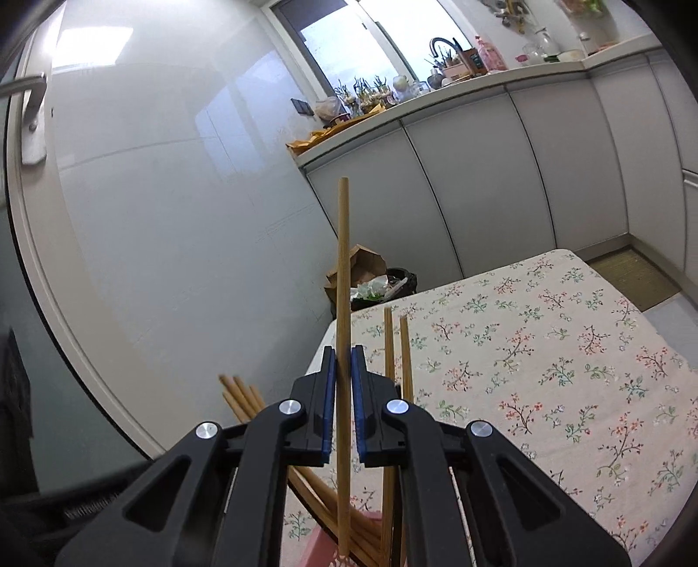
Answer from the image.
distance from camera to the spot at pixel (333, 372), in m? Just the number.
0.104
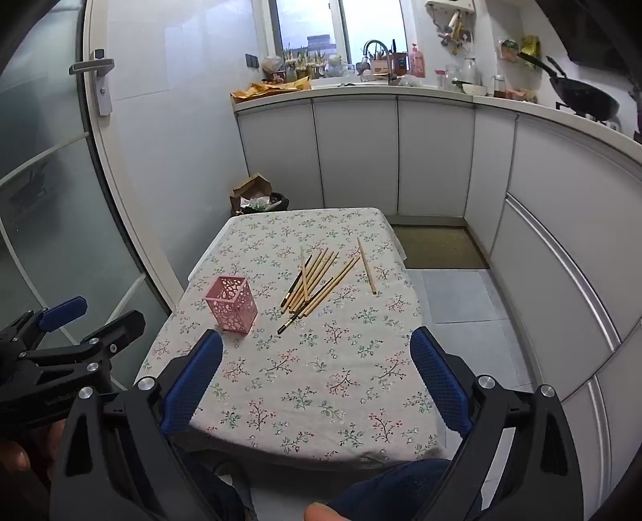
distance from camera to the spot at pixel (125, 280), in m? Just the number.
0.446
